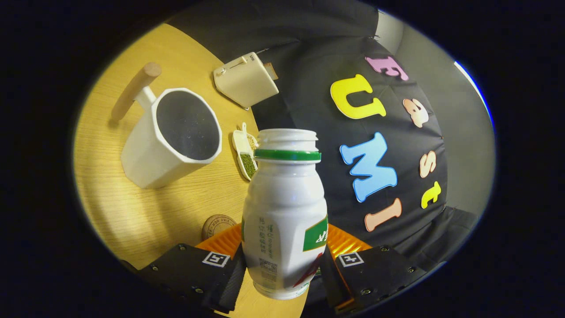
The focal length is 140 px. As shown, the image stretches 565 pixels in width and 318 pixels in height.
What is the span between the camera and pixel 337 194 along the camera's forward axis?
0.717 m

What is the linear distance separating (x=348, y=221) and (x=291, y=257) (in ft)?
2.615

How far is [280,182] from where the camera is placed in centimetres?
7.6

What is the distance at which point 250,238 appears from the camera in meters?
0.079

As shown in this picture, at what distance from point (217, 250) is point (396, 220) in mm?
1018

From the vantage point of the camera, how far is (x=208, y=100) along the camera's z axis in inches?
12.59

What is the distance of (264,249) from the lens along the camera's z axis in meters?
0.074

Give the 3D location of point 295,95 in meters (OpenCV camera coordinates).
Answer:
(0.054, -0.444, 0.725)

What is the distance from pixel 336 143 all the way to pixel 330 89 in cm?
36.7

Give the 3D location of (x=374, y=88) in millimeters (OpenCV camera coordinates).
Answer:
(555, -544, 652)

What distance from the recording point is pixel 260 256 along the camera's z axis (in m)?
0.076

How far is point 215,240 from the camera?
0.090m

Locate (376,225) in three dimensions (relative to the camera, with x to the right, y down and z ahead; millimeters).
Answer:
(558, 427, 685)

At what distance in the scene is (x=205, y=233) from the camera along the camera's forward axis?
0.157 meters

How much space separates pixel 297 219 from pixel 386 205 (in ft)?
2.894

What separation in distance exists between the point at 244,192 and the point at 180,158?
0.250 meters

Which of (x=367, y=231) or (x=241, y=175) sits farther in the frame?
(x=367, y=231)

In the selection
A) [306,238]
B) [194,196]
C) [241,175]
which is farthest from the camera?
[241,175]

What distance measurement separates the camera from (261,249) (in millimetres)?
75

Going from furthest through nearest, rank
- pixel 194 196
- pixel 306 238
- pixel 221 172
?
1. pixel 221 172
2. pixel 194 196
3. pixel 306 238

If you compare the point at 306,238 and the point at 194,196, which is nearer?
the point at 306,238

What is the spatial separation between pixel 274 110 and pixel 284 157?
2.471 ft

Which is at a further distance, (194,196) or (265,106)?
(265,106)
